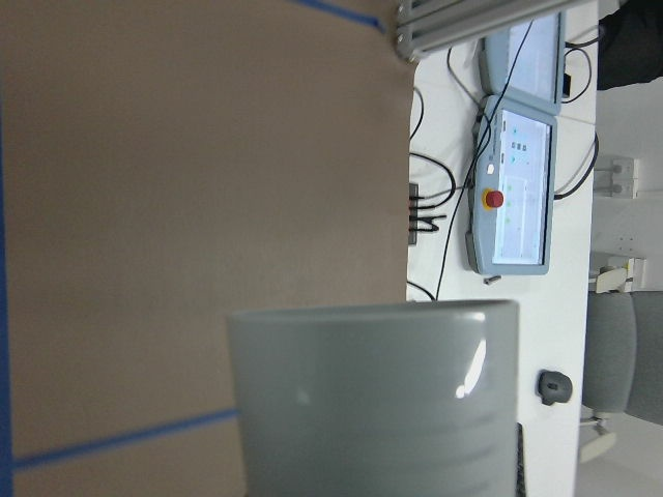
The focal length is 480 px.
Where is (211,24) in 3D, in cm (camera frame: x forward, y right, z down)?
(40.5, -10.2, -18.9)

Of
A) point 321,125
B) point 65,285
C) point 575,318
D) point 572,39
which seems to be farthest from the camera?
point 575,318

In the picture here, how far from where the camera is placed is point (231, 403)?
0.440m

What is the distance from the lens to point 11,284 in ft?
1.082

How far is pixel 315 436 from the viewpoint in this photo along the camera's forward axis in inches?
6.81

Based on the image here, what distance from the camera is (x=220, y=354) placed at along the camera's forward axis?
16.88 inches

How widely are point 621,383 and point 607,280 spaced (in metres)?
0.398

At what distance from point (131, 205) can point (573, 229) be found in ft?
3.050

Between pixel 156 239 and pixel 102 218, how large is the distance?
0.144 ft

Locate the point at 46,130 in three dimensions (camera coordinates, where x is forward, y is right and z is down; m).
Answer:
(0.336, -0.202, -0.082)

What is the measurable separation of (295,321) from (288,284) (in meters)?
0.290

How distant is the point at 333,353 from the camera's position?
6.78 inches

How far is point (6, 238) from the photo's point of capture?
326 mm

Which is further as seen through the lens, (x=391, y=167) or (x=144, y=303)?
(x=391, y=167)

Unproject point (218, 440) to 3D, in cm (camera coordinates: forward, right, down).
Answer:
(43.3, -10.4, 17.5)

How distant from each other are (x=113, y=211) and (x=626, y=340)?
1666 mm

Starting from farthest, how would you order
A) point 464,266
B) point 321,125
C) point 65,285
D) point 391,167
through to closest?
point 464,266 > point 391,167 > point 321,125 > point 65,285

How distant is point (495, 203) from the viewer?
2.501ft

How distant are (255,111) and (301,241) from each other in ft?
0.429

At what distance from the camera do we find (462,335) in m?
0.188

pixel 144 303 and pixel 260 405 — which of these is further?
pixel 144 303

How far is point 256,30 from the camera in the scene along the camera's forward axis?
431mm

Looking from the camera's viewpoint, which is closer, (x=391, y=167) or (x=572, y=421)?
(x=391, y=167)
